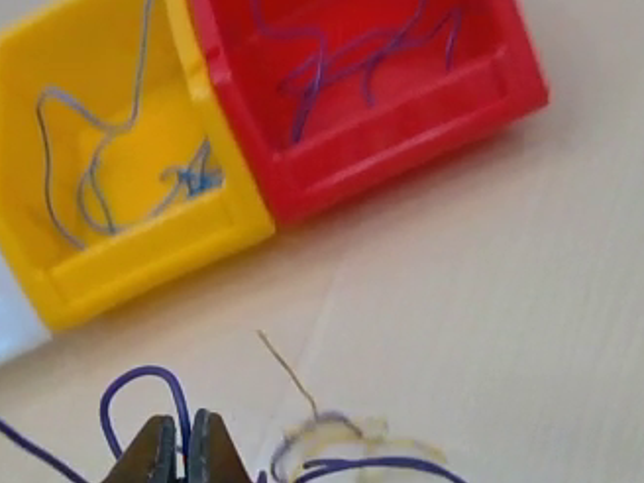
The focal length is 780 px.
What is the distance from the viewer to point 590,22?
38.0 cm

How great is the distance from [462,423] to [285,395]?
0.074m

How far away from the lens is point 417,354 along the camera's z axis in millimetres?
311

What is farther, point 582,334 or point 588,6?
point 588,6

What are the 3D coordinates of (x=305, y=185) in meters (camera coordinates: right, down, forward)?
(-0.008, -0.023, 0.335)

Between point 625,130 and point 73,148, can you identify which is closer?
point 625,130

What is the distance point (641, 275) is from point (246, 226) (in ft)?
0.505

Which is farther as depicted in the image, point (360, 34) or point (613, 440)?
point (360, 34)

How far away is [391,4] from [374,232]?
0.475 ft

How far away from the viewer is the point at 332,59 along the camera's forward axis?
42.6 cm

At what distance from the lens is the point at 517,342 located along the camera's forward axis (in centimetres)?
29.9

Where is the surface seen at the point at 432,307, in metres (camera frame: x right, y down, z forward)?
(0.044, 0.027, 0.322)

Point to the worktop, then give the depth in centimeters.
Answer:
(643, 350), 28.2 centimeters

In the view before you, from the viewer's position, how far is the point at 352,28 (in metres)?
0.436

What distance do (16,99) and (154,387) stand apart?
7.12 inches

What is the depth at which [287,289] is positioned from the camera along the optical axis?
1.159 feet

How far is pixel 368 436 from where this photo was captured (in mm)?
297

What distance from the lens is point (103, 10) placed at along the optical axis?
43.0 centimetres
